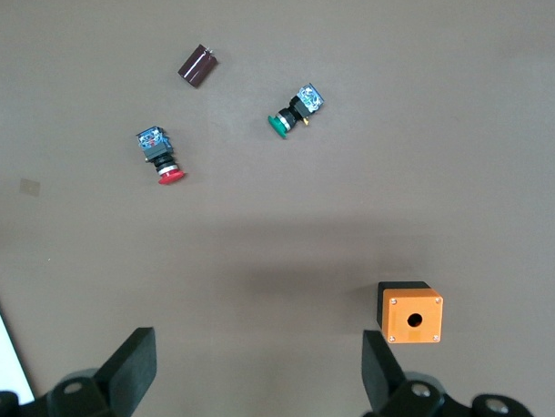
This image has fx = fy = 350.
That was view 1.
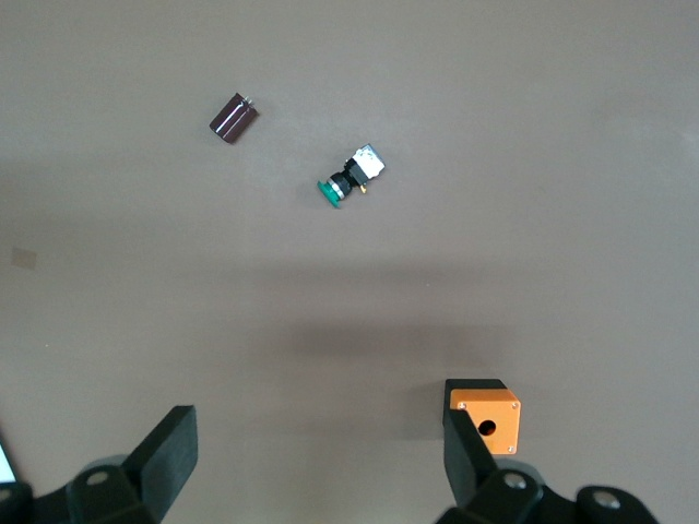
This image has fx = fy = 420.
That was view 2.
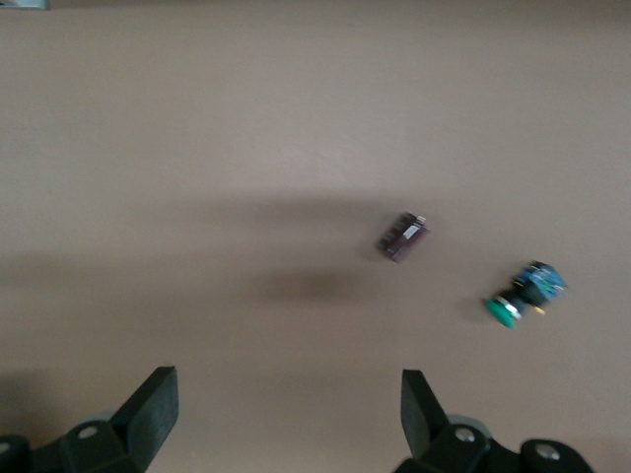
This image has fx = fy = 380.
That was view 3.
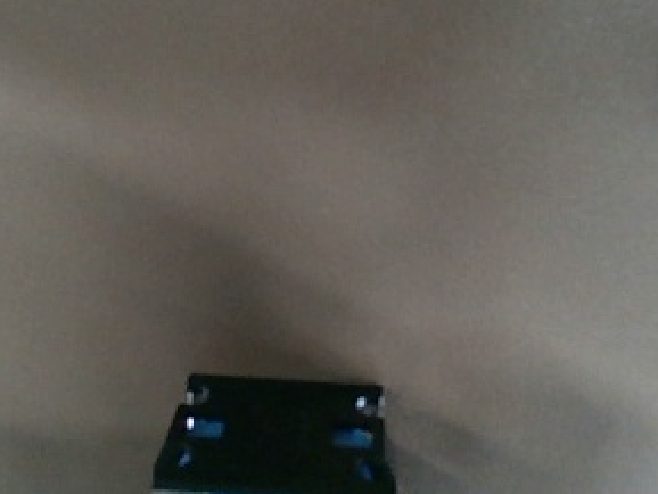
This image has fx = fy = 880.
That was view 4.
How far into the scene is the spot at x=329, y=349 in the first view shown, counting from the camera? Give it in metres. 0.581 m
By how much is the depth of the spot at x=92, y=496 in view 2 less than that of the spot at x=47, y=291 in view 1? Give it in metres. 0.475 m
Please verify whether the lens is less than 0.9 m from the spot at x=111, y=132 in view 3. yep
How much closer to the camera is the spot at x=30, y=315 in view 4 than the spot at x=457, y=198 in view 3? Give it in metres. 0.287 m
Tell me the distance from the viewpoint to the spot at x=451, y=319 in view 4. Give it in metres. 0.138 m
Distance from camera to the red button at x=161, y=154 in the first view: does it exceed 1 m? nope
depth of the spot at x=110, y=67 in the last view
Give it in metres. 0.122 m
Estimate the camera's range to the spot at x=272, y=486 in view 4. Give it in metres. 0.122 m
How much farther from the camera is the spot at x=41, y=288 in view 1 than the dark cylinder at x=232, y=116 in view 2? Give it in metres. 0.092 m
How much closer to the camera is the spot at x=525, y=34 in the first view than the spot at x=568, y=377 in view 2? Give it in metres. 0.077 m
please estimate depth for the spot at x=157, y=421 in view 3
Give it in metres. 0.131 m
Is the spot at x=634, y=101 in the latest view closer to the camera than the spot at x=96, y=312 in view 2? yep
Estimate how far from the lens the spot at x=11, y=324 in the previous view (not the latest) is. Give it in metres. 0.465 m
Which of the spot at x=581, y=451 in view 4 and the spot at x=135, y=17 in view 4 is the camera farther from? the spot at x=581, y=451 in view 4
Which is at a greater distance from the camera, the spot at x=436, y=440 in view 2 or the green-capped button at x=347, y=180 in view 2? the spot at x=436, y=440 in view 2
